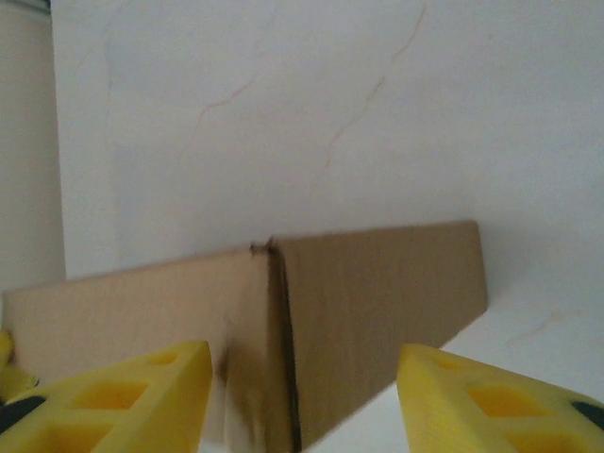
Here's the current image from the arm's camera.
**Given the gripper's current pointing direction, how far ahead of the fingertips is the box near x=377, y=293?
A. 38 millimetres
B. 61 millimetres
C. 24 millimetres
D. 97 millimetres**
C

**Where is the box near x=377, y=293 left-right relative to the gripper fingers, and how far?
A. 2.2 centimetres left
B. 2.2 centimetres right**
B

